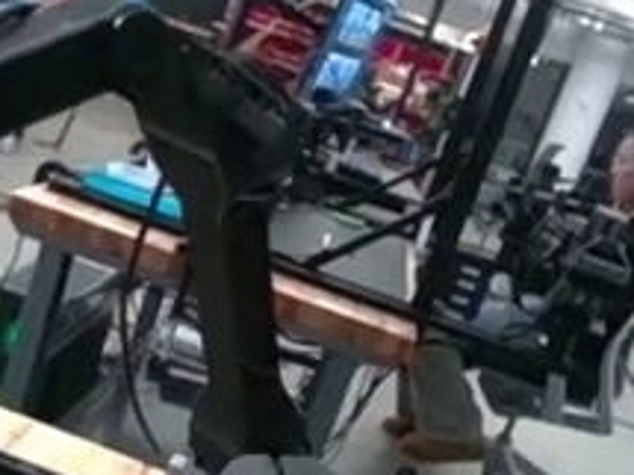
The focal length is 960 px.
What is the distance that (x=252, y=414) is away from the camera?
63.5 cm

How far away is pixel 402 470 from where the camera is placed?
11.060 ft

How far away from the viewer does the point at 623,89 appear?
530.7 centimetres

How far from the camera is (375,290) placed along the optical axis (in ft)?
5.99

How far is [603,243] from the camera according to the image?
2.80 m

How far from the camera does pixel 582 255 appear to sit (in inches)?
108.23

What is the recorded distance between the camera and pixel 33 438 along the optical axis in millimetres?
826
